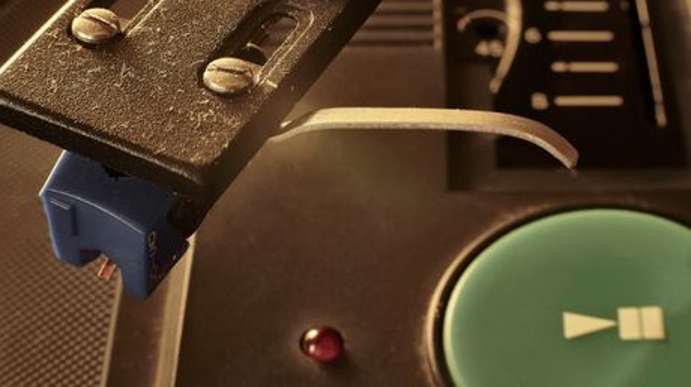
Question: What is the distance between the silver screw near (x=230, y=75) and the curved metal bracket near (x=433, y=122), measured point to point? (in inches) Reply in plain English.
Answer: Straight-line distance, the silver screw near (x=230, y=75) to the curved metal bracket near (x=433, y=122): 0.8 inches.

Question: How far back from the lens is the silver screw near (x=230, y=75)? (in inches) Reply in plain English.
Answer: As far as I can tell, the silver screw near (x=230, y=75) is 6.2 inches from the camera.

Question: How far away does the curved metal bracket near (x=433, y=122) sit from the point where this was shot? (in inches) Reply in plain English.
Answer: The z-distance from the camera to the curved metal bracket near (x=433, y=122) is 6.4 inches.

